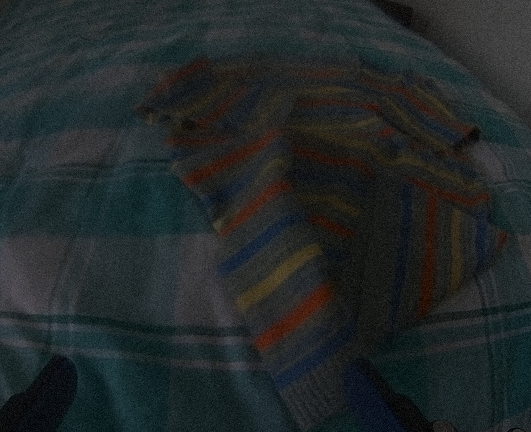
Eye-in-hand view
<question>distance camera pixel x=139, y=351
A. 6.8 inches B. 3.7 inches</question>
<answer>A.</answer>
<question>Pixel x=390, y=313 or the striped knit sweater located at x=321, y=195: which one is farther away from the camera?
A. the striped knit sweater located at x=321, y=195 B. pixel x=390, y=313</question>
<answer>A.</answer>
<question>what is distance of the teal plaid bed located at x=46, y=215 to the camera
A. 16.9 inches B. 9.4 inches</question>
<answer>B.</answer>
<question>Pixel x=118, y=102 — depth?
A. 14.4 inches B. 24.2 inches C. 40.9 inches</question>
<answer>A.</answer>
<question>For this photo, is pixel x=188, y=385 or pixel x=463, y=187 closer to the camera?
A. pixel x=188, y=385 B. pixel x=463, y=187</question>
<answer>A.</answer>
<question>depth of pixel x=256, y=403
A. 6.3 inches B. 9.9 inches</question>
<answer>A.</answer>
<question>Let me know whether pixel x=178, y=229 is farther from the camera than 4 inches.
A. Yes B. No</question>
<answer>A.</answer>
